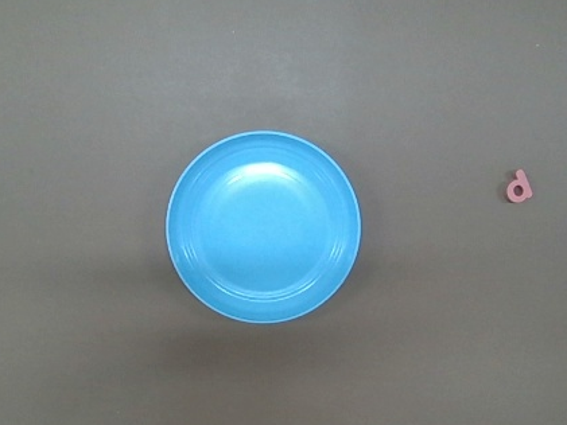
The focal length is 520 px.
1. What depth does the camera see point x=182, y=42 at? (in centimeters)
53.4 centimeters
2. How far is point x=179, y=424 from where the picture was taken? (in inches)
22.5 inches
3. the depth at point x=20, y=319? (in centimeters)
55.0 centimeters
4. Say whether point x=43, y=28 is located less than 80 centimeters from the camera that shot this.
yes
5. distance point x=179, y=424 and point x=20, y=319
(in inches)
8.3 inches
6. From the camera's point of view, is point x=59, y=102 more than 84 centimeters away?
no
